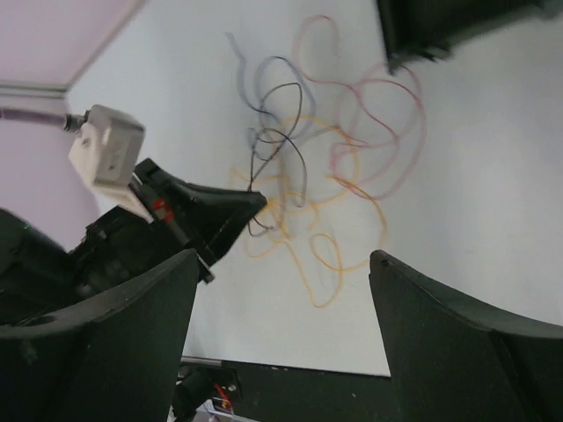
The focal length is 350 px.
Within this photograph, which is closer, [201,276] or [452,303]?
[452,303]

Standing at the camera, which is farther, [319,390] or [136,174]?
[319,390]

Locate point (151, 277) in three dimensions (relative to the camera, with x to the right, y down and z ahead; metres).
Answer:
(-0.042, 0.020, 0.106)

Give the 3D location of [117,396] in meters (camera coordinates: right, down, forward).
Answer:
(-0.039, 0.042, 0.078)

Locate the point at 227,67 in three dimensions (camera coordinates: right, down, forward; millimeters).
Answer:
(-93, -233, 546)

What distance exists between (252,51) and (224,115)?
4.39 inches

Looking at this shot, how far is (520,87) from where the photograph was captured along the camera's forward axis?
1.093ft

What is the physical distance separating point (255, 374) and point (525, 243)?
1.673 feet

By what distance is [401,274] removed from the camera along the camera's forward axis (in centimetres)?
10.8

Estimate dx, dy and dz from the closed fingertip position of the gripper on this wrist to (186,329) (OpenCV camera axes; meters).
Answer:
(-0.036, 0.027, -0.019)

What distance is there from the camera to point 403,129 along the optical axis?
0.406 meters

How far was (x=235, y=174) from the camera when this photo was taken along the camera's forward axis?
0.581 metres

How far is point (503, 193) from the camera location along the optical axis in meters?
0.359

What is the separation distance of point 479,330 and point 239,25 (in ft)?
1.827

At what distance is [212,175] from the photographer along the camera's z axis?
2.013 feet

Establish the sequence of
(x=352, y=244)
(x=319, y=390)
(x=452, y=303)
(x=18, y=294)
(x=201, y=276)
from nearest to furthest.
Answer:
(x=452, y=303) < (x=18, y=294) < (x=201, y=276) < (x=352, y=244) < (x=319, y=390)

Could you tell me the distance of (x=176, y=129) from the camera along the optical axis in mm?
650

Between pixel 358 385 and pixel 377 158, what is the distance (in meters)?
0.339

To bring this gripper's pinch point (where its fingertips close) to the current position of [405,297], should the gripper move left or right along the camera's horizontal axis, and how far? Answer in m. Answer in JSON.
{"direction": "right", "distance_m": 0.037}

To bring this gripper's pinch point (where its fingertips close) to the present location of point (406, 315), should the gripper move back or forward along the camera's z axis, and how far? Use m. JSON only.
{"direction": "back", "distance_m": 0.048}

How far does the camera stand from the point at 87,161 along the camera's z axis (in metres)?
0.211

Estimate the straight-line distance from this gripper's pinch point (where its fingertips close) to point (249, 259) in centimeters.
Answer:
45.9

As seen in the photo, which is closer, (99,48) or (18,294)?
(18,294)

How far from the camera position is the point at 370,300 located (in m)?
0.477

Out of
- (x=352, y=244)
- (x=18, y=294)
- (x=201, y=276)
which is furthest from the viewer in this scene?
(x=352, y=244)

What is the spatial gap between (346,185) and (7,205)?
79.3 centimetres
